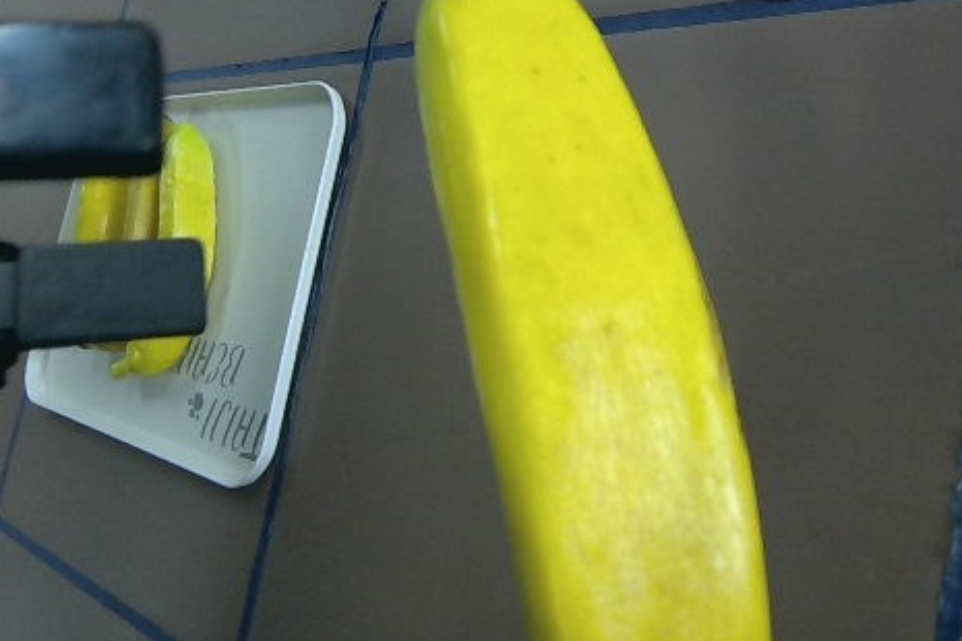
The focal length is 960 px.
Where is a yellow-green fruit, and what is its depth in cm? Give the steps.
Position in the image: (590, 329)
Opposite edges: (472, 351), (707, 304)
Apparent size = sqrt((707 - 472)**2 + (351 - 304)**2) = 240 px
Actual size ~ 3.3 cm
Depth = focal length * actual size / apparent size = 960 * 3.3 / 240 = 13.2 cm
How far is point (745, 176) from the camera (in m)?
0.420
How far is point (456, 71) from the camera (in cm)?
13.6
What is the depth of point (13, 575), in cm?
78.2
